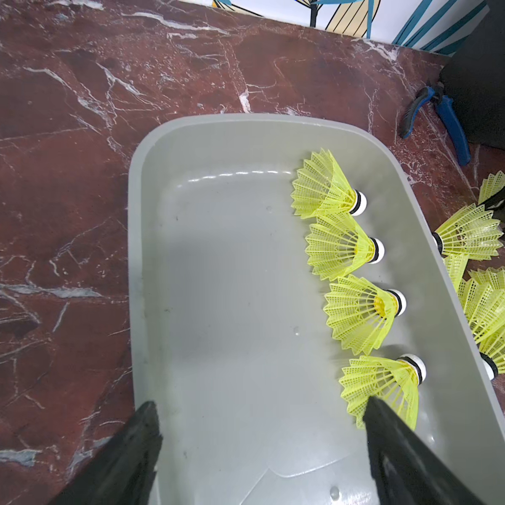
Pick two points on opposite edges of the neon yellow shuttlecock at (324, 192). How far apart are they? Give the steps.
Physical size ≈ 6.0 cm
Opposite edges: (296, 214), (345, 176)
Size in pixels = sqrt((345 - 296)^2 + (214 - 176)^2) = 62 px
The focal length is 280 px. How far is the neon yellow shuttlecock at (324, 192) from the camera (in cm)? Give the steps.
Depth = focal length * physical size / size in pixels = 280 * 6.0 / 62 = 27.1 cm
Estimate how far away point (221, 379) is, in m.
0.23
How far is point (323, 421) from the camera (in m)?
0.24
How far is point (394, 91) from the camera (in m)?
0.44
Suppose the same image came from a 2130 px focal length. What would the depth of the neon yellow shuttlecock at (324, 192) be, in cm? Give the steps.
Depth = focal length * physical size / size in pixels = 2130 * 6.0 / 62 = 206.1 cm
